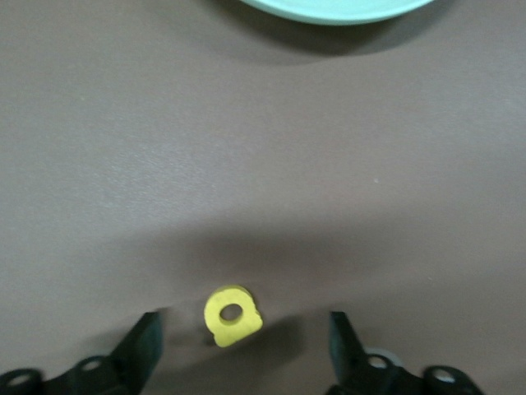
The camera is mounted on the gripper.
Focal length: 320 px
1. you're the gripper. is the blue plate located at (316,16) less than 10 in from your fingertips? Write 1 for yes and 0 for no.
1
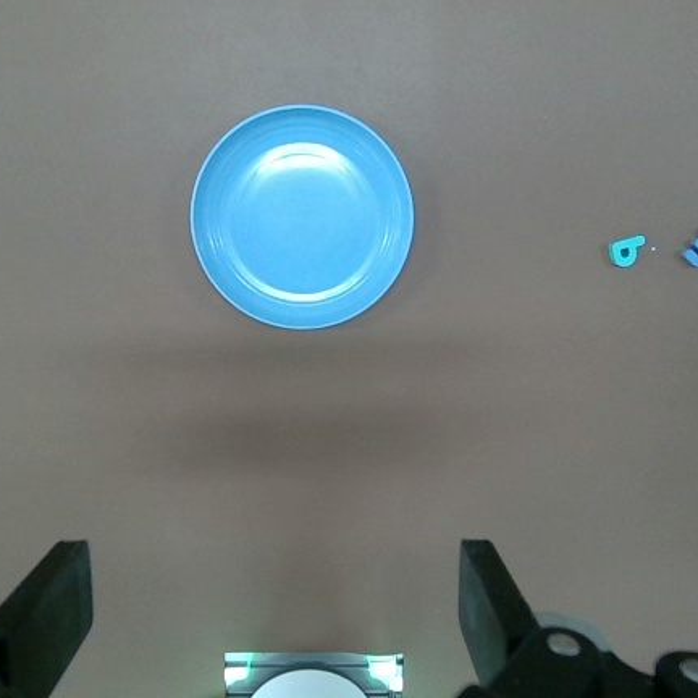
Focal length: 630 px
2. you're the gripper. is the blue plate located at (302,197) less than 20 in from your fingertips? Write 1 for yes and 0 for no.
1
